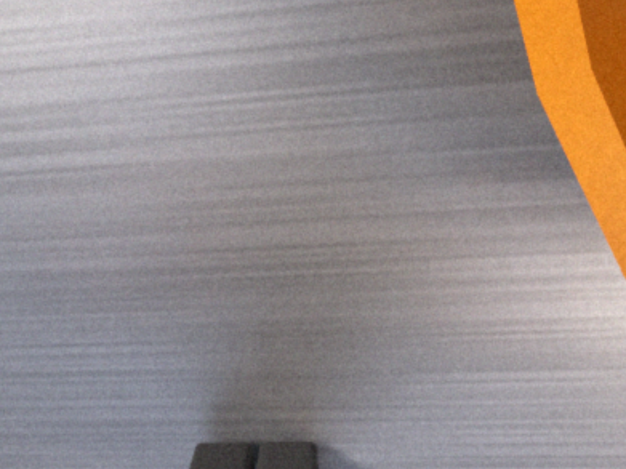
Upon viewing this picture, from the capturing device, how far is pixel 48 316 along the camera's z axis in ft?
0.290

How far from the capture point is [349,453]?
0.313 feet

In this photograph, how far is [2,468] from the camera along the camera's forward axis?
10.3cm

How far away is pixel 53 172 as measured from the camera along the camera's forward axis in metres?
0.078

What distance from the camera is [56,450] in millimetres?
100

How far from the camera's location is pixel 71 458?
0.101 m
